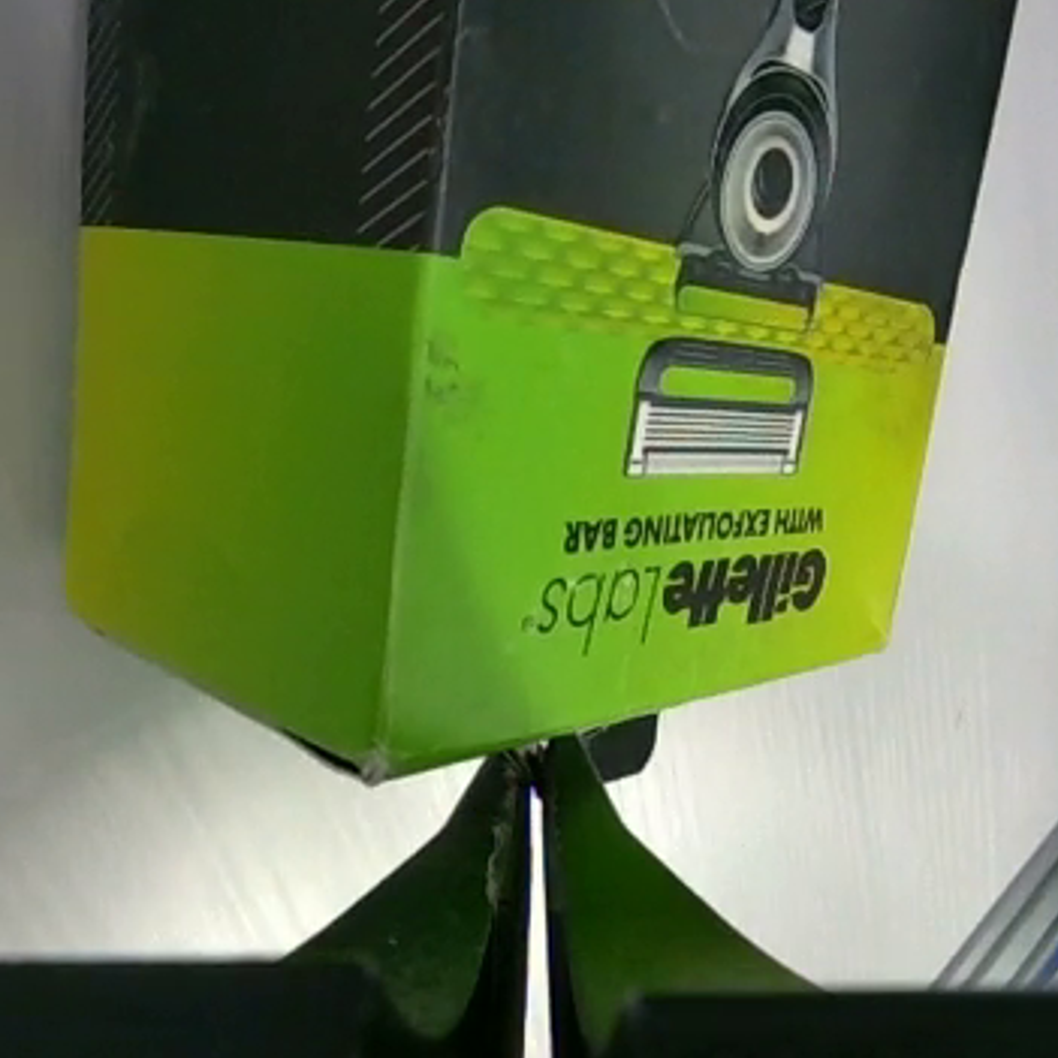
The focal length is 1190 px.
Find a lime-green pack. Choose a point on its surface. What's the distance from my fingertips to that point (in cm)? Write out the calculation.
Where the fingertips would meet: at (528, 758), depth: about 14.9 cm
Lime-green pack: at (529, 221), depth: about 10.0 cm
Ahead = object depth - fingertip depth = 10.0 - 14.9 = -4.9 cm
Right of the fingertips: about 0.1 cm
Down from the fingertips: about -5.2 cm
Distance = sqrt(ahead^2 + right^2 + down^2) = sqrt((-4.9)^2 + 0.1^2 + (-5.2)^2) = 7.1 cm
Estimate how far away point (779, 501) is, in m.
0.138
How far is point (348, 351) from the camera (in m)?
0.100
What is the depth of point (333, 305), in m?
0.100
